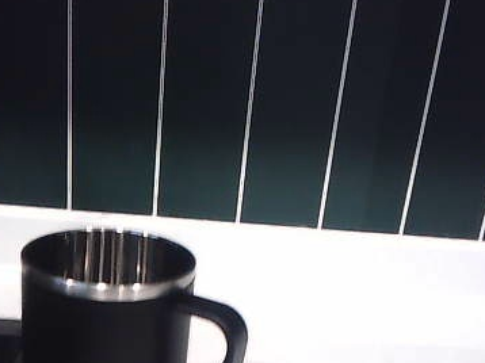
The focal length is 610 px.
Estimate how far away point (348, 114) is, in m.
0.539
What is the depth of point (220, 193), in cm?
56.0
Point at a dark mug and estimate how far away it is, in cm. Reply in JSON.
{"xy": [110, 304], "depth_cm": 26.6}
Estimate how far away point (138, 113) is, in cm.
53.0
